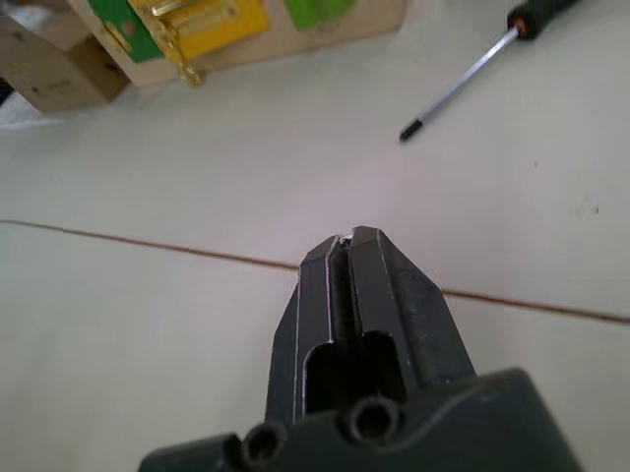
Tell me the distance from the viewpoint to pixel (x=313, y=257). approx. 8.4 cm
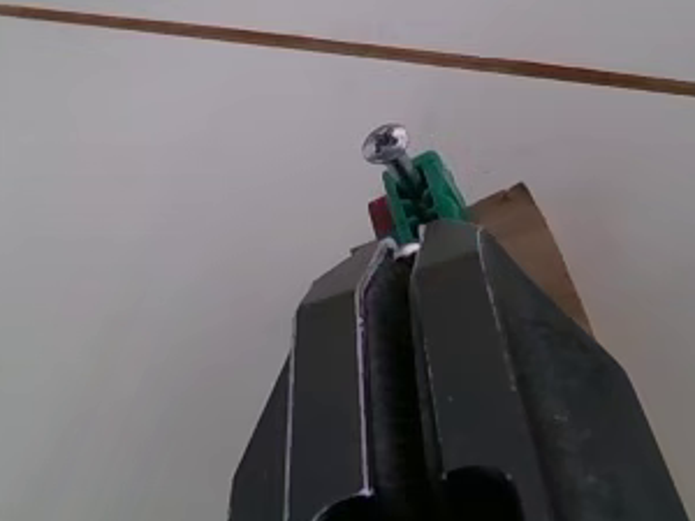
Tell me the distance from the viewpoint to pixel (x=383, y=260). approx. 9.0 cm
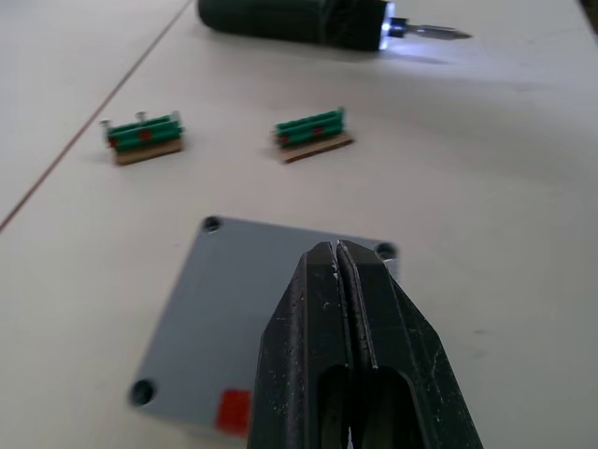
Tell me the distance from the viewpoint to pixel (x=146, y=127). approx. 23.9 cm
